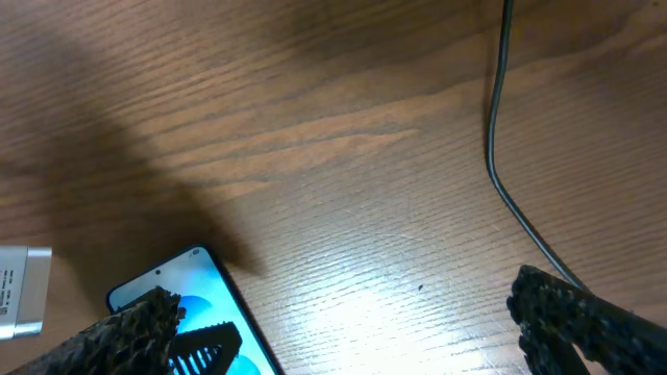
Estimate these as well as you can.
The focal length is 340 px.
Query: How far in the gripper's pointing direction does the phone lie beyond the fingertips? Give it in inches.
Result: 4.5 inches
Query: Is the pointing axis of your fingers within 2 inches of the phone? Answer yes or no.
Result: No
